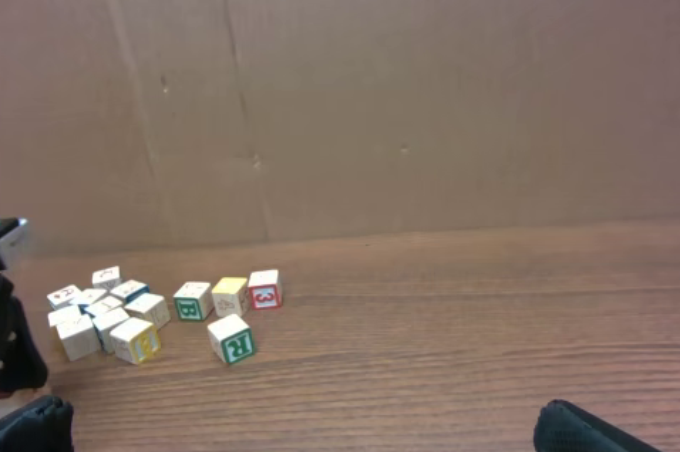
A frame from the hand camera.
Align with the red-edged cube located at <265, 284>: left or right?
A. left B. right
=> A. left
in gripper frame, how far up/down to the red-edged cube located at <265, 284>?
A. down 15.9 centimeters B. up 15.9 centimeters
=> A. down 15.9 centimeters
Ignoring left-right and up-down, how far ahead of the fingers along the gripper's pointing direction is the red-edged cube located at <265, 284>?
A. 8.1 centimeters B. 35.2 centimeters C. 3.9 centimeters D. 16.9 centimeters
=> B. 35.2 centimeters
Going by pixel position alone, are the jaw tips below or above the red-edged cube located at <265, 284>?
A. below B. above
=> A. below
